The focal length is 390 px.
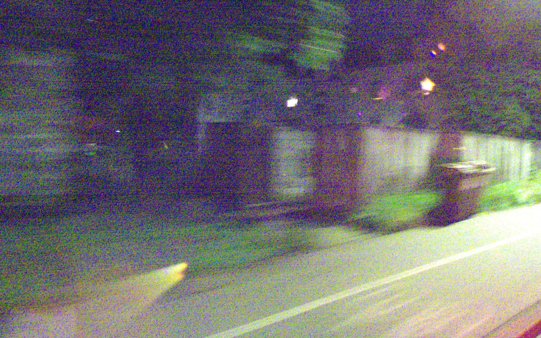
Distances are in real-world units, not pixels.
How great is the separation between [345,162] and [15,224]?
19.4 ft

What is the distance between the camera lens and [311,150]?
8.54m

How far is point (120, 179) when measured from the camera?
504 inches

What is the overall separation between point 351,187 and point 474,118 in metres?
15.7

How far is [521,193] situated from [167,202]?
352 inches

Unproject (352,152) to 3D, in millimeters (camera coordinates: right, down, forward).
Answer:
(1675, -331, 7801)

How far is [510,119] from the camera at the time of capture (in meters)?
18.7

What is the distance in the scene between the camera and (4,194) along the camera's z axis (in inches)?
357

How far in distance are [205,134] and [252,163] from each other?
203 centimetres

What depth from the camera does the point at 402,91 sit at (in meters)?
25.1

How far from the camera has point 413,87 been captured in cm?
2460

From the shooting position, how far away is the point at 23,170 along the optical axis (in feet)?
30.3

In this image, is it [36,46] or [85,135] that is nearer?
[36,46]

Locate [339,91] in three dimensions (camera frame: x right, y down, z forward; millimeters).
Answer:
(5231, -5630, 28732)

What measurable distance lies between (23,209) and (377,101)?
2273 cm

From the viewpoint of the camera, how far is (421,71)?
24.0 meters

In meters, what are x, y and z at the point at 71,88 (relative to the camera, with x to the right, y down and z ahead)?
(-4.76, -1.88, 9.81)

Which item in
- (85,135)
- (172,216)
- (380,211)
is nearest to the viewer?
(380,211)

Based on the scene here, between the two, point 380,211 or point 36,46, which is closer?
point 380,211

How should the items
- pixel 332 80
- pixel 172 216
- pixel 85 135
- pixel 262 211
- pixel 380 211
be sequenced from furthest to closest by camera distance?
pixel 332 80, pixel 85 135, pixel 262 211, pixel 172 216, pixel 380 211

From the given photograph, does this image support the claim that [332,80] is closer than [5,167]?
No

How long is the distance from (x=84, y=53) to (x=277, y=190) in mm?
5085

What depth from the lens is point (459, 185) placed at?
7440mm
